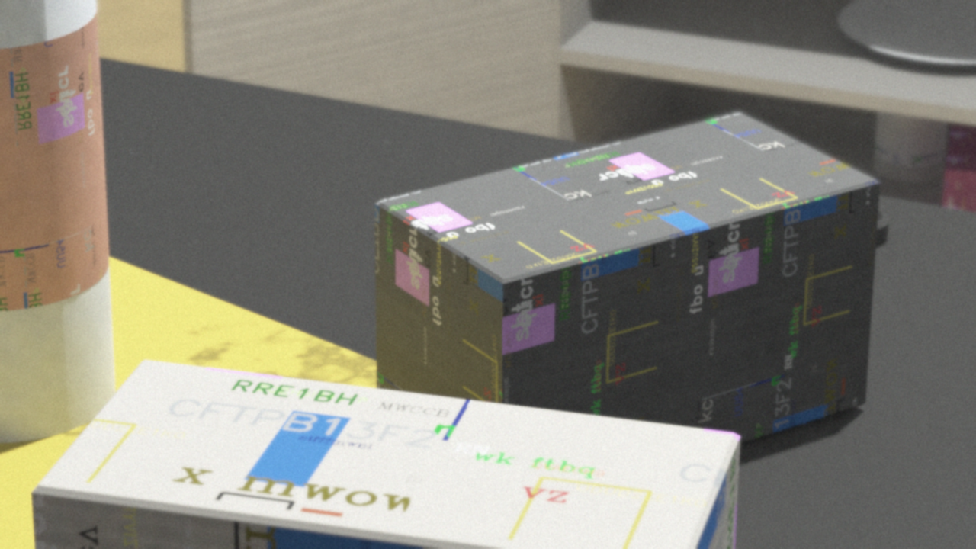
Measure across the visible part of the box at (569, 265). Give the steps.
Actual size: about 14.0 cm
Edges: (375, 253), (872, 286)
Size in pixels = sqrt((872 - 375)^2 + (286 - 253)^2) = 498 px
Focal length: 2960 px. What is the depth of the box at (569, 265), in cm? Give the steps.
Distance from the camera = focal length * actual size / size in pixels = 2960 * 14.0 / 498 = 83.2 cm
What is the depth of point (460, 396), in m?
0.782
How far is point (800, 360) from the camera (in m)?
0.820
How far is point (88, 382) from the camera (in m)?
0.825
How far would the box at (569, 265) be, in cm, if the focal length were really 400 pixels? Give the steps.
Distance from the camera = focal length * actual size / size in pixels = 400 * 14.0 / 498 = 11.2 cm
